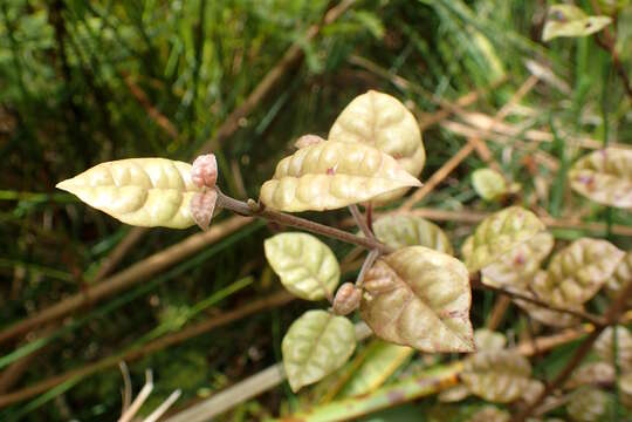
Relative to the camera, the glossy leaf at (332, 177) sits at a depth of 0.147 metres.
